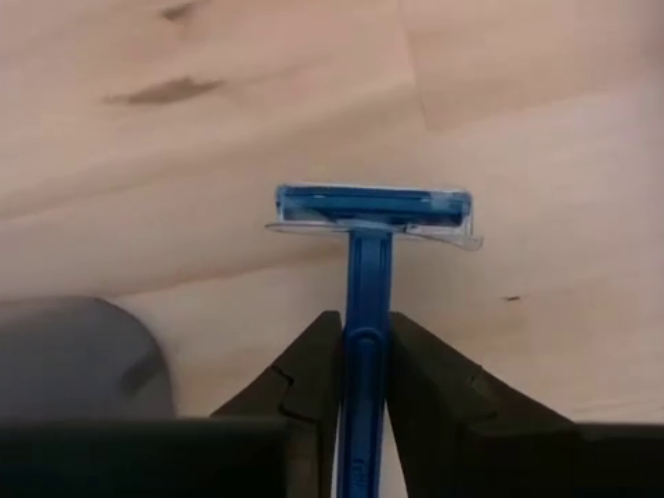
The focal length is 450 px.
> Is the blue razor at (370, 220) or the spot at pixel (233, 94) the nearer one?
Of the blue razor at (370, 220) and the spot at pixel (233, 94), the camera is closer to the blue razor at (370, 220).
